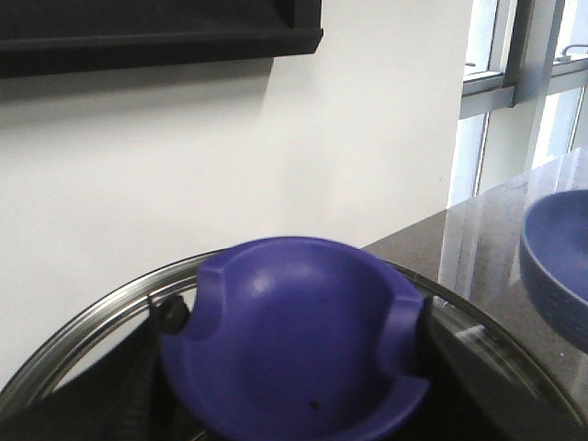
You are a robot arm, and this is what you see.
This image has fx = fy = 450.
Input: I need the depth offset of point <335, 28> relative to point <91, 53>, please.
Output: About 211 millimetres
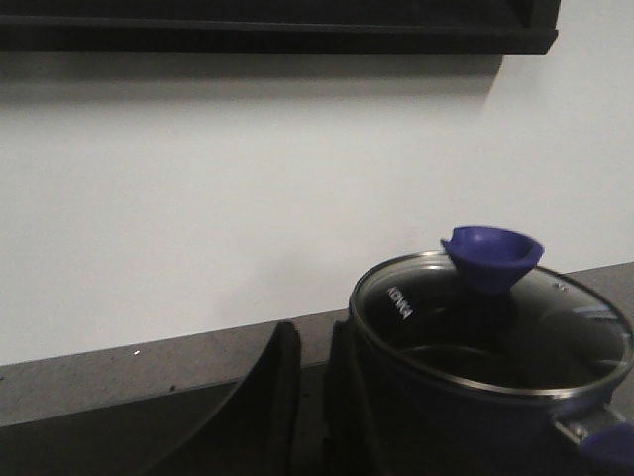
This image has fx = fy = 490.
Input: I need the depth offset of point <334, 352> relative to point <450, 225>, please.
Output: About -515 millimetres
